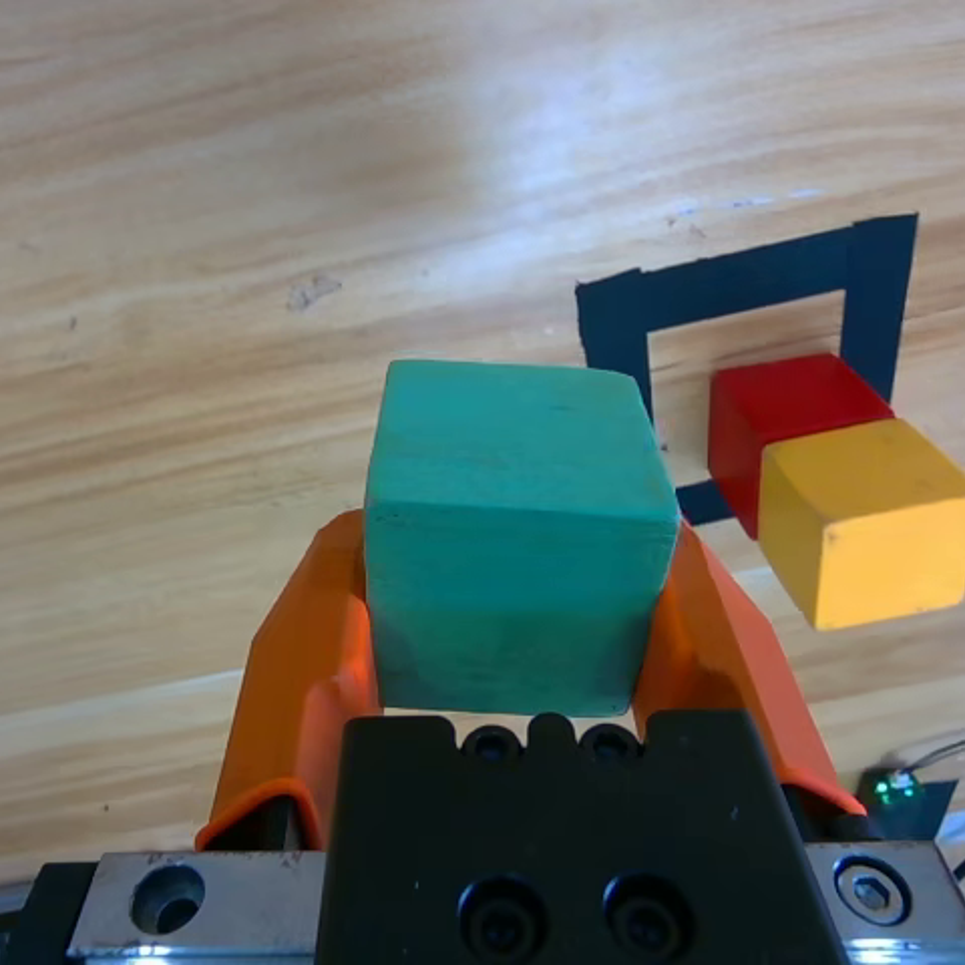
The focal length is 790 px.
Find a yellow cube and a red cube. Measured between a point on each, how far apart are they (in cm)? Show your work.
Yellow cube: at (867, 513), depth: about 19.3 cm
Red cube: at (764, 403), depth: about 23.8 cm
Gap across the image: about 3.3 cm
Depth gap = 23.8 - 19.3 = 4.5 cm
Distance = sqrt(gap across the image^2 + depth gap^2) = sqrt(3.3^2 + 4.5^2) = 5.6 cm
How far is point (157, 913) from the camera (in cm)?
7.5
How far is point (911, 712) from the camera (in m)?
0.368
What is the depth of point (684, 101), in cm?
20.9
